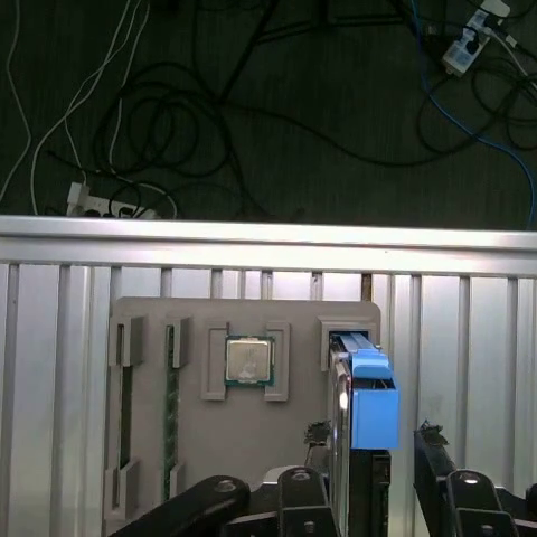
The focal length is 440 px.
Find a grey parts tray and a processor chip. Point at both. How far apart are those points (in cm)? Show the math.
Grey parts tray: at (186, 424), depth ≈ 34.1 cm
Processor chip: at (250, 355), depth ≈ 33.2 cm
Gap across the image ≈ 7.6 cm
Depth gap = 34.1 − 33.2 = 0.9 cm
Total distance = √(gap across the image² + depth gap²) = √(7.6² + 0.9²) = 7.7 cm
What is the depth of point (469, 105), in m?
1.212
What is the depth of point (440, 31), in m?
1.182
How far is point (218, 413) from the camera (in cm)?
34.2
